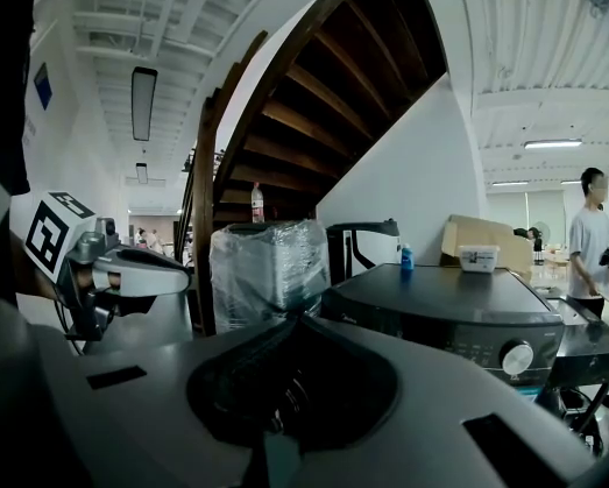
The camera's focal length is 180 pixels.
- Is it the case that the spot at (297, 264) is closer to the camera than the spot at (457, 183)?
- yes
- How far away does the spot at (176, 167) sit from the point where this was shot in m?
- 3.06 m
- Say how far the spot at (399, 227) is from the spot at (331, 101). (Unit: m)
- 1.29 m
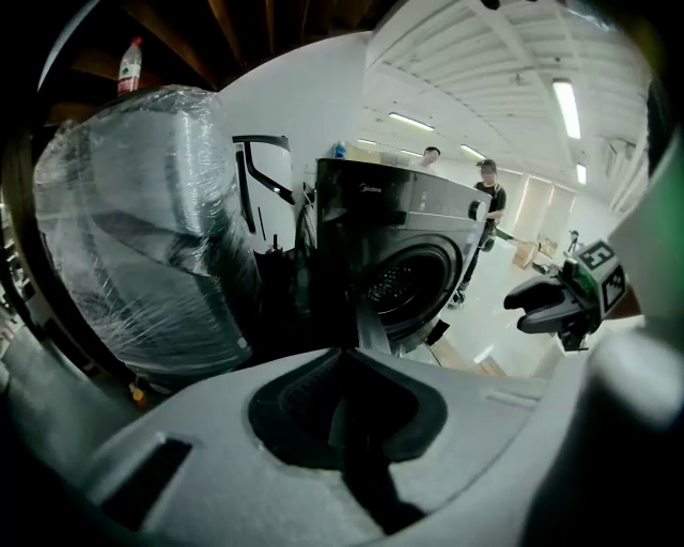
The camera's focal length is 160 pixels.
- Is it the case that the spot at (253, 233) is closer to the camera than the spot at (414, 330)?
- no
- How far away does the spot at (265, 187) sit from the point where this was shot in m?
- 0.94 m
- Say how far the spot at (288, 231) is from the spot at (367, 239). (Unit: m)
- 0.94 m
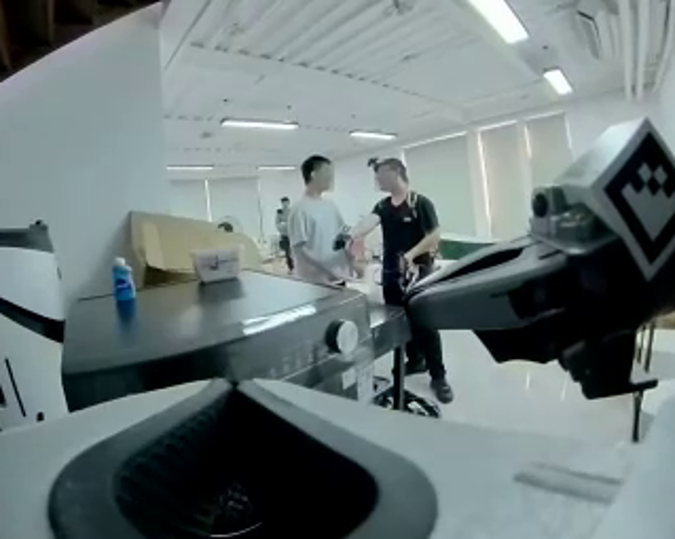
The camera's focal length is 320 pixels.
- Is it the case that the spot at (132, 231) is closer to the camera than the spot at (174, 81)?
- yes
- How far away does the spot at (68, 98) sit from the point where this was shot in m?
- 1.15 m
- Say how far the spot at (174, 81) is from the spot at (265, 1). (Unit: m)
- 1.60 m
